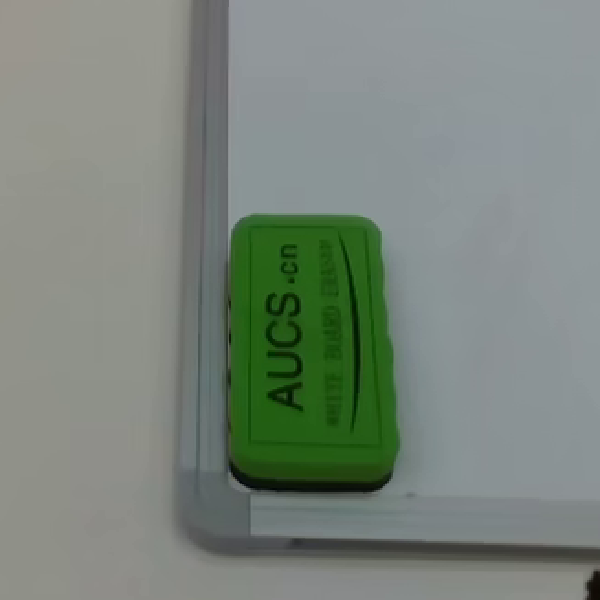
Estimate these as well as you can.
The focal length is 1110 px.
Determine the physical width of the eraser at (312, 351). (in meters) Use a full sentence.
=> The eraser at (312, 351) has a width of 0.057m.
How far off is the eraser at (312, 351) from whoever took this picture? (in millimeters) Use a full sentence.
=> From the viewpoint of this photo, the eraser at (312, 351) is 397mm away.
